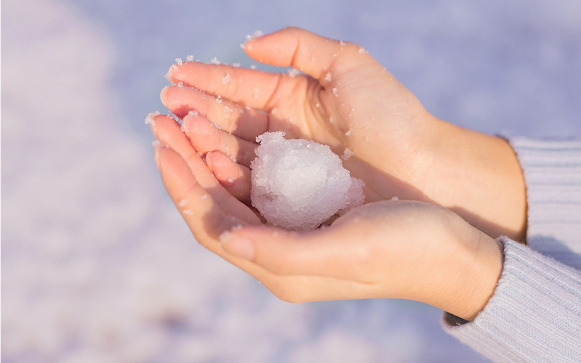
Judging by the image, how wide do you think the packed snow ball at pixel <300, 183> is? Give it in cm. 5.4 cm.
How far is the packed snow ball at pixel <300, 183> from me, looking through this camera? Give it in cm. 25.0 cm.
